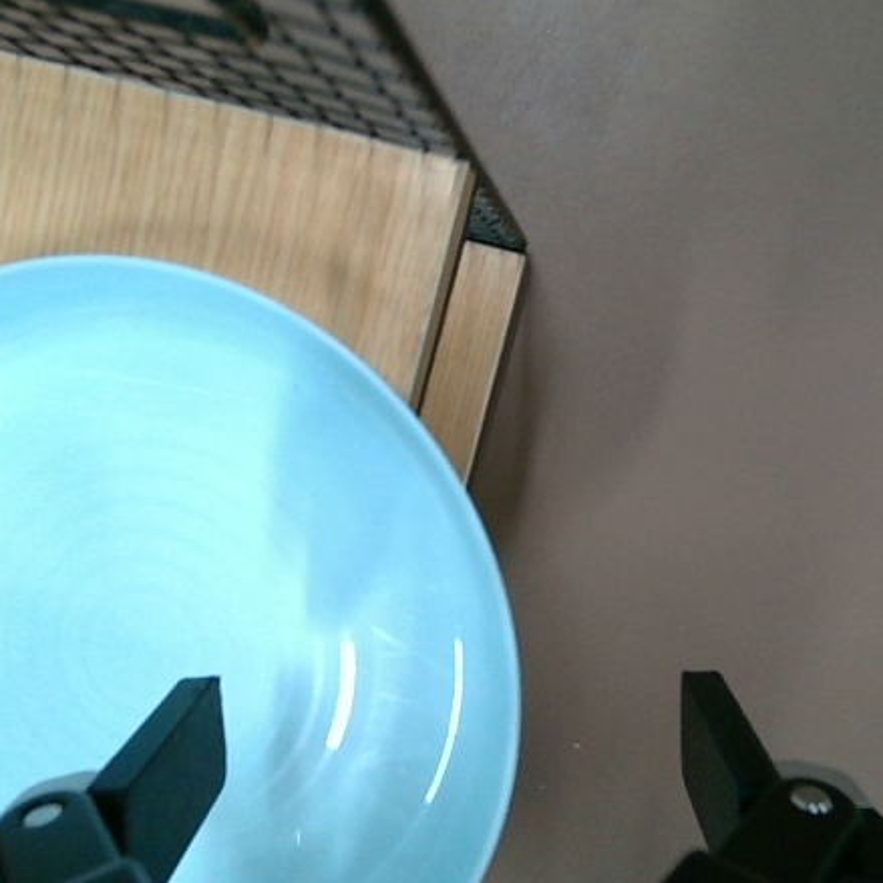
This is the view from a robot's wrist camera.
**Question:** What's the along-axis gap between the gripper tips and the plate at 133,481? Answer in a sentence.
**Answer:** Ignoring sideways offset, the plate at 133,481 is ahead of the fingertips along the gripper's pointing direction by 0.018 meters.

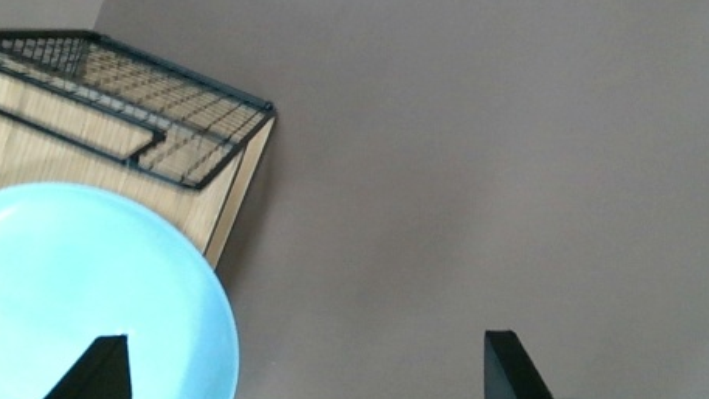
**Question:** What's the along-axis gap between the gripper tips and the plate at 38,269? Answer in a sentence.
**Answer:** Ignoring sideways offset, the plate at 38,269 is ahead of the fingertips along the gripper's pointing direction by 0.155 meters.

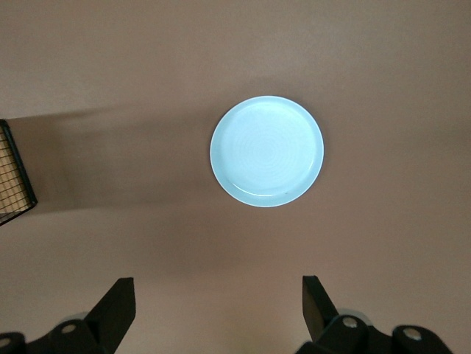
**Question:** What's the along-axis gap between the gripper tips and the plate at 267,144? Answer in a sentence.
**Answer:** Ignoring sideways offset, the plate at 267,144 is ahead of the fingertips along the gripper's pointing direction by 0.324 meters.

